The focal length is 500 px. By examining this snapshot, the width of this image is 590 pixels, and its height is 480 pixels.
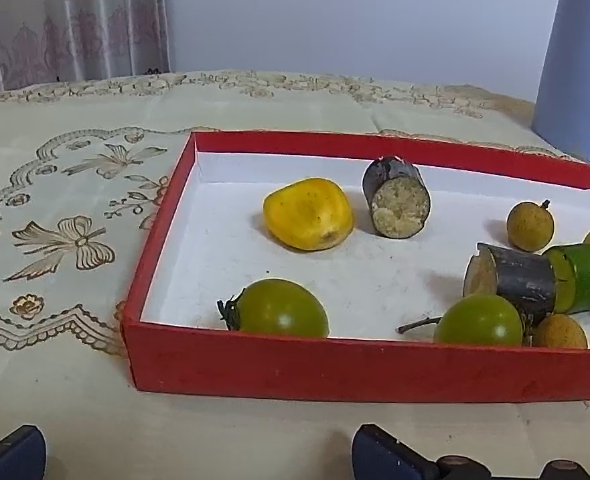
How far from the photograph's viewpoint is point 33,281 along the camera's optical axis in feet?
0.74

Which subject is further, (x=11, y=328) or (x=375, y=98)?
(x=375, y=98)

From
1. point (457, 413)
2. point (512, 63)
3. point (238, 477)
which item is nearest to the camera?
point (238, 477)

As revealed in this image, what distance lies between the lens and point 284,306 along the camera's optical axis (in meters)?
0.17

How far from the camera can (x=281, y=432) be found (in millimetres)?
162

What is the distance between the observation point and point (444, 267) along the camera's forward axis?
25.6 cm

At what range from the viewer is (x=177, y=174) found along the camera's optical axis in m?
0.26

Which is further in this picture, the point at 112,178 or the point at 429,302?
the point at 112,178

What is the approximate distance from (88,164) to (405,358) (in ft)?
0.94

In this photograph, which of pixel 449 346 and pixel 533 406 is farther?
pixel 533 406

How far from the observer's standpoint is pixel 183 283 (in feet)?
0.75

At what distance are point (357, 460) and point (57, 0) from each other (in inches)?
46.28

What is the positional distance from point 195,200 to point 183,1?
44.78 inches

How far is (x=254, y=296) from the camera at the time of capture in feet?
0.57

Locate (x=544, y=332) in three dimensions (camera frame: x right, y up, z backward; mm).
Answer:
(105, -34, -189)

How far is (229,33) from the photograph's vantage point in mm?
1239

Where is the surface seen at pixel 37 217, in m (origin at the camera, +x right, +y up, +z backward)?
(-0.157, 0.017, -0.281)

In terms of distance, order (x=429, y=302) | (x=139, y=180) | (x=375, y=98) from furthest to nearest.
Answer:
(x=375, y=98), (x=139, y=180), (x=429, y=302)

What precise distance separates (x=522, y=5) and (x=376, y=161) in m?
1.01

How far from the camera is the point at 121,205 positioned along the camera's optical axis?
11.70 inches

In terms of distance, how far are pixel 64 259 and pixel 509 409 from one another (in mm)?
222

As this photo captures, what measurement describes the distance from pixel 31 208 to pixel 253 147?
149mm

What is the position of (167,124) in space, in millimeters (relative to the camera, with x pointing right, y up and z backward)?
(-112, 106, -436)
